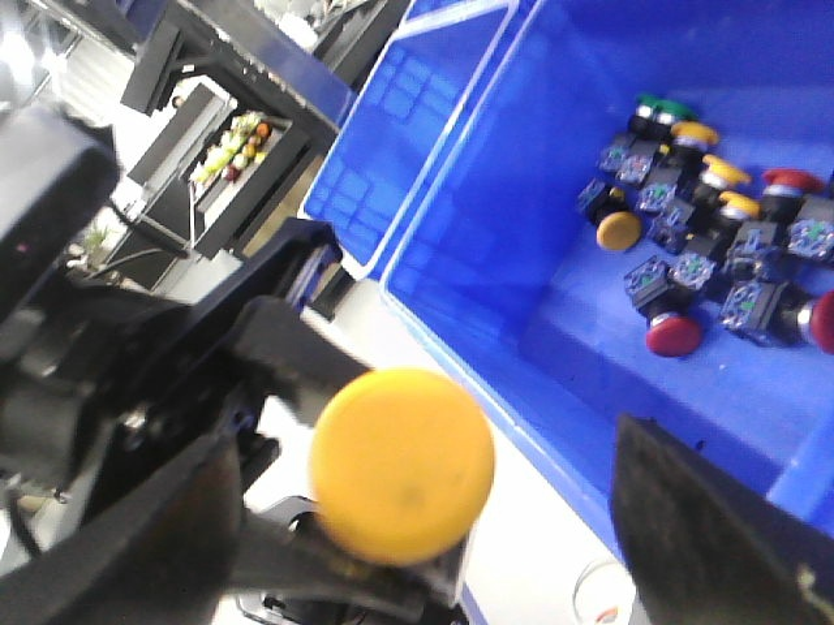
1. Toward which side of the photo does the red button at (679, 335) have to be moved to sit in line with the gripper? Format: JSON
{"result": "left"}
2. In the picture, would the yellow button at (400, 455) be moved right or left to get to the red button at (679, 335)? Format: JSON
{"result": "right"}
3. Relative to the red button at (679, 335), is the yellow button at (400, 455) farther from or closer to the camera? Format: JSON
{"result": "closer"}
